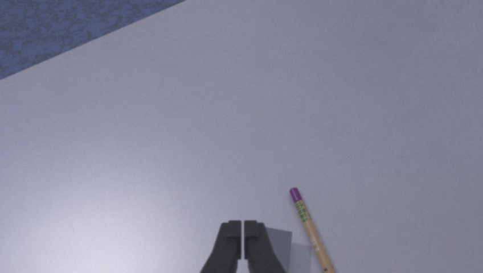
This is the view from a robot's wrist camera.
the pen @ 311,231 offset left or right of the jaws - Right by 6.2 cm
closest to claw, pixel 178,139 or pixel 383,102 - Pixel 178,139
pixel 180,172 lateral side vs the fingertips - Left
